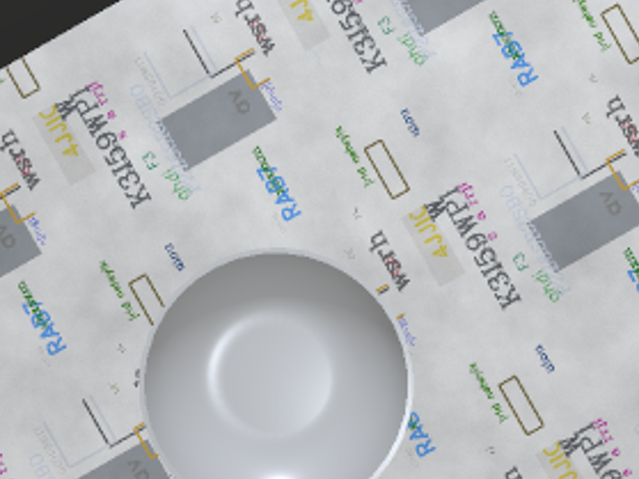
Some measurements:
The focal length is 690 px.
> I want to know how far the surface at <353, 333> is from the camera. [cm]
It's 39.5 cm away.
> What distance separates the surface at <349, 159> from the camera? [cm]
Looks like 41.5 cm.
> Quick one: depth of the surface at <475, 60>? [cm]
It's roughly 42.2 cm from the lens.
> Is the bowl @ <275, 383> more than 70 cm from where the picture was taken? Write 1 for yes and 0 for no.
0
